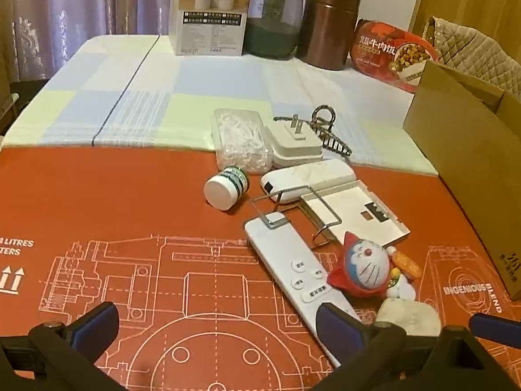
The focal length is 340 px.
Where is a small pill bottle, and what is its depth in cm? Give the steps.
Position in the image: (227, 185)
Opposite edges: (209, 204), (242, 171)
Size in pixels = sqrt((242 - 209)^2 + (204 - 171)^2) = 47 px
Actual size: about 4.2 cm
Depth = focal length * actual size / size in pixels = 340 * 4.2 / 47 = 30.4 cm
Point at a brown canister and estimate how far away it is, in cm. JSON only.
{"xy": [332, 2], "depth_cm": 51.0}
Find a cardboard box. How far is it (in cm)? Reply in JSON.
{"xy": [468, 147], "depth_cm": 32.4}
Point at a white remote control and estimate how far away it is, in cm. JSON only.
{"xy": [292, 264], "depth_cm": 24.7}
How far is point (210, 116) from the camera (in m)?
0.421
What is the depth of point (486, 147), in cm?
29.1
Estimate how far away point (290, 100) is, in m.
0.479
